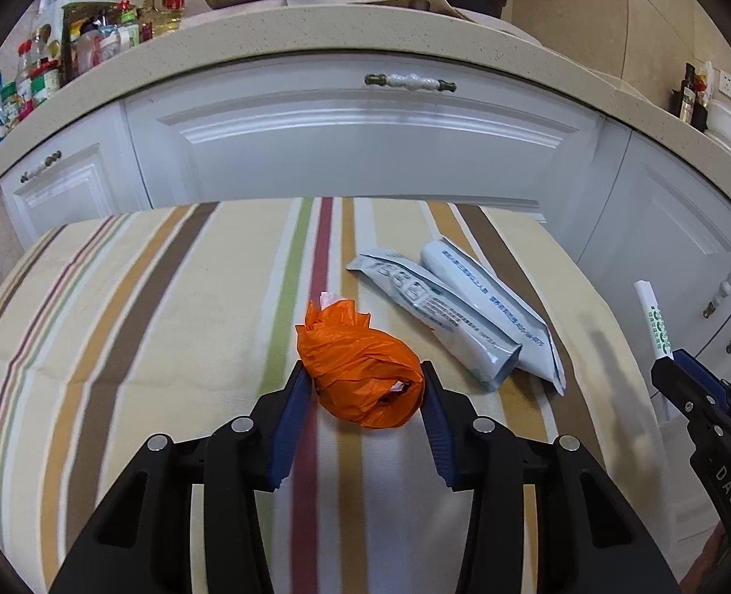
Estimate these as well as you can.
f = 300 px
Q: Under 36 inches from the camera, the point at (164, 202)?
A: Yes
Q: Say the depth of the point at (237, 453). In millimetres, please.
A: The camera is separated from the point at (237, 453) by 64 millimetres.
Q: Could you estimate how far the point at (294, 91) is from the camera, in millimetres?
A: The point at (294, 91) is at a depth of 292 millimetres.
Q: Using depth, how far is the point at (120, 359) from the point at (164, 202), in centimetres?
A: The direct distance between the point at (120, 359) and the point at (164, 202) works out to 32.1 centimetres.
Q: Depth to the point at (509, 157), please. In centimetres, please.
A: From the lens, the point at (509, 157) is about 40.5 centimetres away.
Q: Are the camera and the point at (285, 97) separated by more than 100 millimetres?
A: Yes
